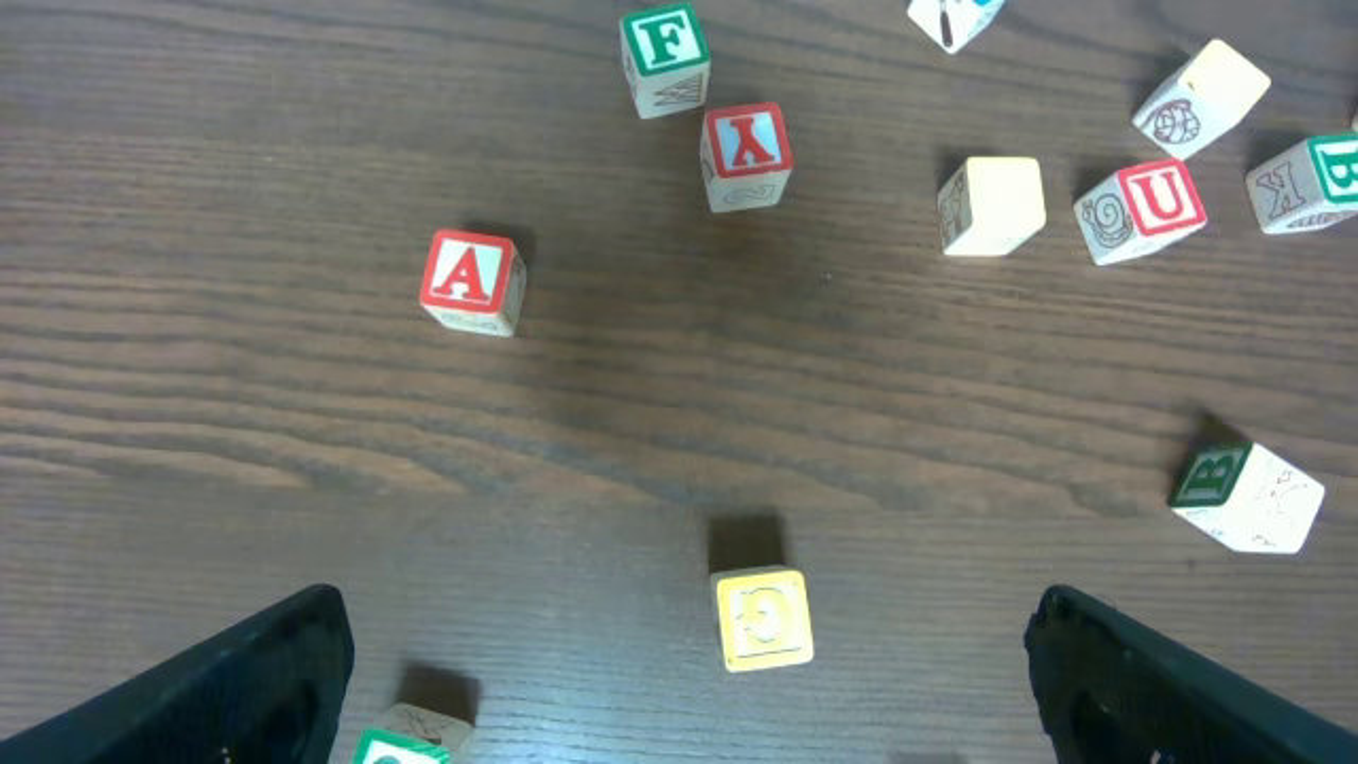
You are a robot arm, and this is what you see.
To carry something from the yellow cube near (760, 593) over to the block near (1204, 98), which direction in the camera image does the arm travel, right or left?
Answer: right
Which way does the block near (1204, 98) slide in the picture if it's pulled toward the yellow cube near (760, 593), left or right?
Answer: left
